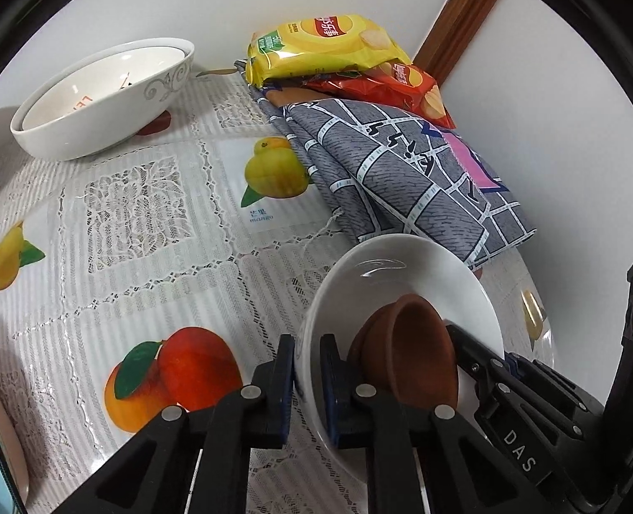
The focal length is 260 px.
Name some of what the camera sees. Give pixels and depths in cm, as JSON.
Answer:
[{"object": "white bowl", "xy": [398, 275], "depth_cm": 13.4}]

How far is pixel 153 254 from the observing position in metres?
0.14

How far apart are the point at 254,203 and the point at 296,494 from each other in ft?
0.63

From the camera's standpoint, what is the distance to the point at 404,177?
5.80 inches

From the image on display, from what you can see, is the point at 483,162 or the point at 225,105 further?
the point at 483,162

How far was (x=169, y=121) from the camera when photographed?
19.5cm

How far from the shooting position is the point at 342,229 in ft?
0.61

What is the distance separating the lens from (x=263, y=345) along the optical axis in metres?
0.14

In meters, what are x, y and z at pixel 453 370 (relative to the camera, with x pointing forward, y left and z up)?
(0.114, -0.074, -0.059)

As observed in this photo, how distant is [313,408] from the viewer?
7.4cm

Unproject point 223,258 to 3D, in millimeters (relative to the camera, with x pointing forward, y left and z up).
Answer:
(151, 57, 0)

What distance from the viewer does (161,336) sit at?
117 millimetres

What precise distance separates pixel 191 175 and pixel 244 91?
16.0 cm

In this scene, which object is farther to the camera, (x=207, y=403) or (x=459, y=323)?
(x=459, y=323)

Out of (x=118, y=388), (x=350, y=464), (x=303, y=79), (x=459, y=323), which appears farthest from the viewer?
(x=303, y=79)

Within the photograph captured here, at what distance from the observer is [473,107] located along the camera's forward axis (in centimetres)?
37.1

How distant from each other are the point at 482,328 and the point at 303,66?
0.29m
